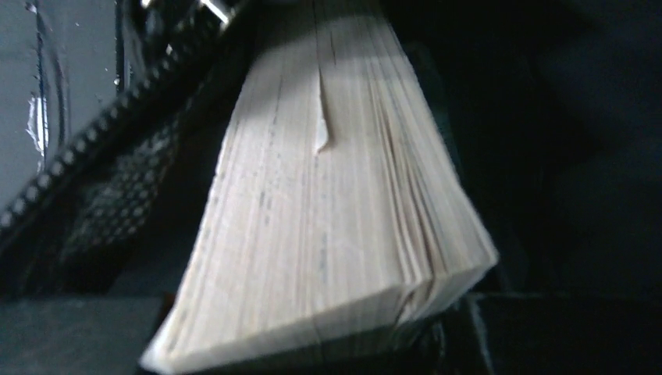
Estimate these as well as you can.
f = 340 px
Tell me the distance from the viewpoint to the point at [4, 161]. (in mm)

Approx. 295 mm.

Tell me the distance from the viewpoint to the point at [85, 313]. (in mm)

Approx. 32 mm.

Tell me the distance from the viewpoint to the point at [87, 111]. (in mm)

Approx. 298 mm.

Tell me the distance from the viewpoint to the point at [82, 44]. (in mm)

Approx. 287 mm.

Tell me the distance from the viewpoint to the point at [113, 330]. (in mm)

Approx. 31 mm.

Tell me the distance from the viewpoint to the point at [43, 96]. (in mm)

Approx. 290 mm.

